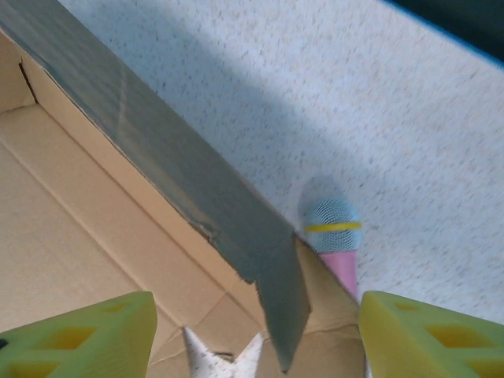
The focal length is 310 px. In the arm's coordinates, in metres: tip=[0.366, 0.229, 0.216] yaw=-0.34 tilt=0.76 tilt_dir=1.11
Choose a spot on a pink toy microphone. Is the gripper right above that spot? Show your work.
Pink toy microphone: pixel (335, 236)
Where the gripper would land: (231, 293)
Error right in the picture: about 0.088 m
Error up in the picture: about 0.047 m
Picture right, in the arm's axes = (cos(yaw), sin(yaw)) = (cos(-0.34), sin(-0.34)) = (0.943, -0.333)
Picture up, in the arm's axes = (-sin(yaw), cos(yaw)) = (0.333, 0.943)
Move = error right * picture right + error up * picture up = 0.088 * (0.943, -0.333) + 0.047 * (0.333, 0.943) = (0.099, 0.015) m
New position = tip + move = (0.366, 0.229) + (0.099, 0.015) = (0.465, 0.244) m
Distance to move = sqrt(0.099^2 + 0.015^2) = 0.100 m
Lined up (within 0.02 m)? 0.100 >= 0.02, so no
